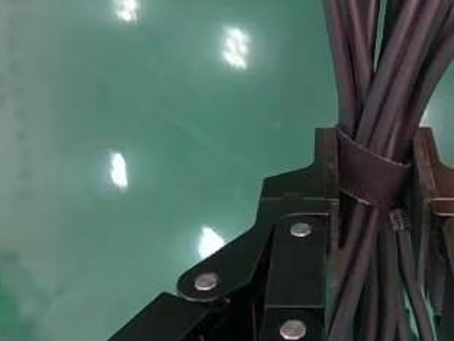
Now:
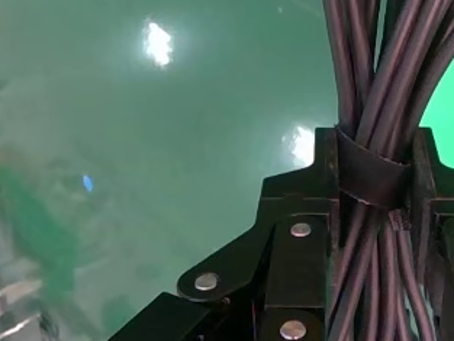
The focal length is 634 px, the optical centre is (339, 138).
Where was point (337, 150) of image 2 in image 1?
on the gripper
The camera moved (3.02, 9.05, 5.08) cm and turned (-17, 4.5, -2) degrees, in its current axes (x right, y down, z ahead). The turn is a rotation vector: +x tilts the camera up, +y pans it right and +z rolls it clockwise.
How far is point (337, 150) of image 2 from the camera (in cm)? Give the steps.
Same point in image 1: it moves with the camera, so can't triangulate
Depth: about 15.9 cm
